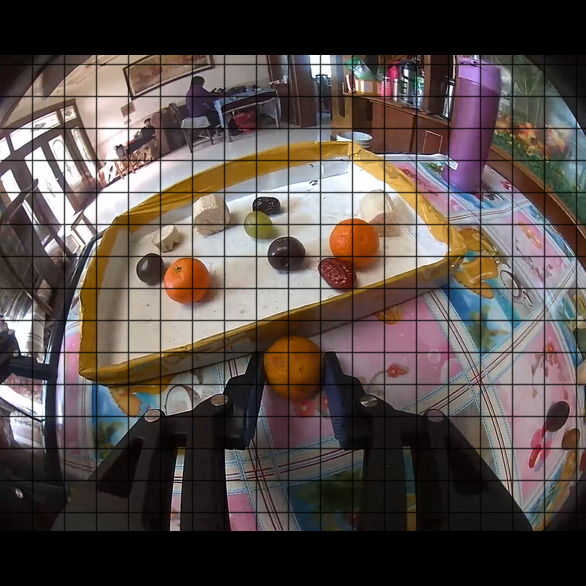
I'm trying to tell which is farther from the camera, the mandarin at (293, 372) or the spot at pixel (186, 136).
The spot at pixel (186, 136).
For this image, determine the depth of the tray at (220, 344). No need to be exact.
4 in.
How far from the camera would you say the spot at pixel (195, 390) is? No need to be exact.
5 in.
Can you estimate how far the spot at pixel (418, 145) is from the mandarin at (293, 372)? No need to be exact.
56 in.
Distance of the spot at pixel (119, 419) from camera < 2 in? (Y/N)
N.
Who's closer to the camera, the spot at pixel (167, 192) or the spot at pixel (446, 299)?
The spot at pixel (446, 299).
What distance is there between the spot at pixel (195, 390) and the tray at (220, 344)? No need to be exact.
2 in.
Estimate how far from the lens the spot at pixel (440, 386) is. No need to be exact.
4 in.
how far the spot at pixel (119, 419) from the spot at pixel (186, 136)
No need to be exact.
156 in.
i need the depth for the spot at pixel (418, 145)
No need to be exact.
36 in.
